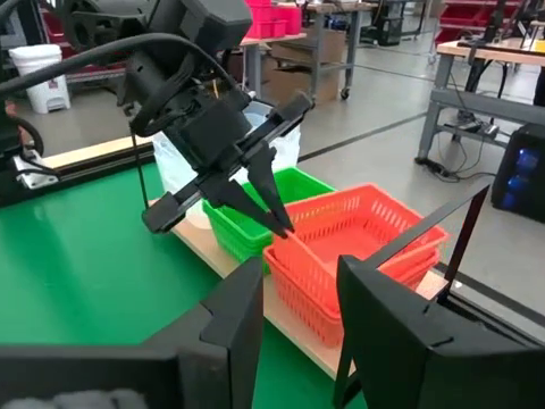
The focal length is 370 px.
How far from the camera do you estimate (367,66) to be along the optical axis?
522.4cm

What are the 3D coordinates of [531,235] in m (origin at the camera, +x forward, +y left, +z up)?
(1.990, -1.397, -0.168)

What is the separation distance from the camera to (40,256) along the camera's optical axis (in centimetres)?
52.9

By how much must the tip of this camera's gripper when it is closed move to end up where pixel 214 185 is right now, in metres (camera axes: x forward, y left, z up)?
(0.212, 0.060, 0.035)

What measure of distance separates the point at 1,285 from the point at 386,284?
56.0 centimetres

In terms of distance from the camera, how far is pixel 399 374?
0.068 meters

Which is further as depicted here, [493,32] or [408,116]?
[408,116]

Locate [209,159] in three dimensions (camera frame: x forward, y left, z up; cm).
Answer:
(30.8, 5.3, 3.8)

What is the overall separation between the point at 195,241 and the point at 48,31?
13.378 ft

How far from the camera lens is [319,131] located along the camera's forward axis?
3226mm

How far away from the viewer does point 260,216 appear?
335 millimetres

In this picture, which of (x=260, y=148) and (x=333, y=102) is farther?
(x=333, y=102)

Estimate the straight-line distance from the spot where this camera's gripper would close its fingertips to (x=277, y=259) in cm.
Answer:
26.7

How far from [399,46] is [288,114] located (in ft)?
19.743

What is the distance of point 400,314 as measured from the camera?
2.70 inches

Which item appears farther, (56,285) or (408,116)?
(408,116)

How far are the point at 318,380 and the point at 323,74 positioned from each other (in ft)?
11.572

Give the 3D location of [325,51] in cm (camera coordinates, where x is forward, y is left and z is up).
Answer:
(349.2, -49.8, 145.2)

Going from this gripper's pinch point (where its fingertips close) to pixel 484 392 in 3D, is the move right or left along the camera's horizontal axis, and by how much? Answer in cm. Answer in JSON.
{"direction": "right", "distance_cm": 1.9}

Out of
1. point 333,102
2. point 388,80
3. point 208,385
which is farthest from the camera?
point 388,80

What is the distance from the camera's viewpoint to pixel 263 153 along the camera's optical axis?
0.329 meters

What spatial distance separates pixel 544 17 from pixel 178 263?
8.896 feet

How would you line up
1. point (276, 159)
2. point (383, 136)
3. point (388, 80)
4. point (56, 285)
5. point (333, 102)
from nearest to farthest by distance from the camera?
1. point (56, 285)
2. point (276, 159)
3. point (383, 136)
4. point (333, 102)
5. point (388, 80)

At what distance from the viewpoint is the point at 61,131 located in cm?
312.1

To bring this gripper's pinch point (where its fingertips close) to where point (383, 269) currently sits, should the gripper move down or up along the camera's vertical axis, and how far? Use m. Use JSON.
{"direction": "down", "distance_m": 0.041}

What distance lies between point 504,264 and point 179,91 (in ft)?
6.405

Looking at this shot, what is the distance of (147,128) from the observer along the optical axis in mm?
318
